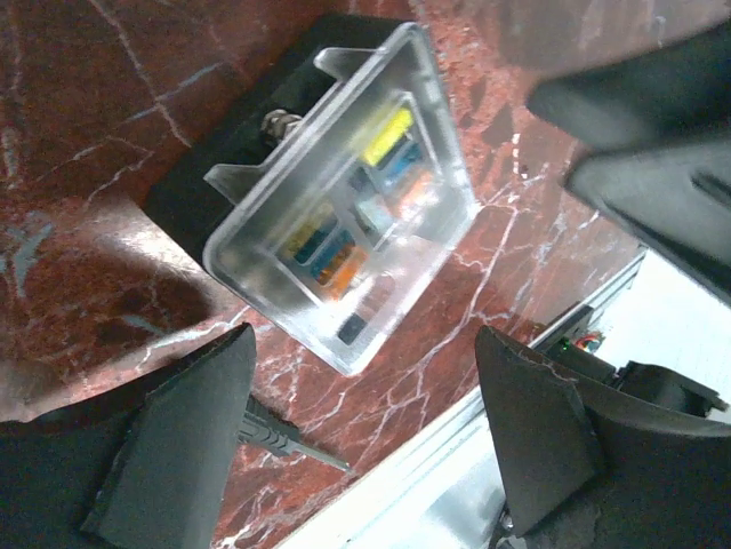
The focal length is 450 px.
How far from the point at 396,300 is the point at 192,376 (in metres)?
0.083

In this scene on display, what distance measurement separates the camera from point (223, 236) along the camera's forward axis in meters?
0.102

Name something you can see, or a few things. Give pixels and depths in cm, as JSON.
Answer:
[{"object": "small coloured fuses", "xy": [386, 124], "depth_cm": 12.3}]

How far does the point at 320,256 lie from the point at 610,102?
148mm

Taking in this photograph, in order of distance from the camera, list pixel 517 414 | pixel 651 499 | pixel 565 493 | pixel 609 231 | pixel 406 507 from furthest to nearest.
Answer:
1. pixel 609 231
2. pixel 406 507
3. pixel 517 414
4. pixel 565 493
5. pixel 651 499

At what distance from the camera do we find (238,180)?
0.354 feet

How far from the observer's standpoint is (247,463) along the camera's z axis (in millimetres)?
203

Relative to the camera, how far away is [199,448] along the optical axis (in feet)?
0.329

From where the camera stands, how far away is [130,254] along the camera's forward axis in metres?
0.124

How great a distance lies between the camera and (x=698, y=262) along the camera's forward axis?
141 millimetres

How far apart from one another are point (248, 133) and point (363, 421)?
0.194 meters

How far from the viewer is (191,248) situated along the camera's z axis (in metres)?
0.107

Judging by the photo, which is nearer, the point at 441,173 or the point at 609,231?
the point at 441,173

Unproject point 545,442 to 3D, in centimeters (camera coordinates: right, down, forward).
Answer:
(3.6, 3.4, 9.1)

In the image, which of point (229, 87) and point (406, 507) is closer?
point (229, 87)

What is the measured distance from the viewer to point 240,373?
13.2 centimetres

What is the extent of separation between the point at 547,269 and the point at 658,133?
0.198 metres

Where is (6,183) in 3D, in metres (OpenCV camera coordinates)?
(-0.079, -0.020, 0.097)
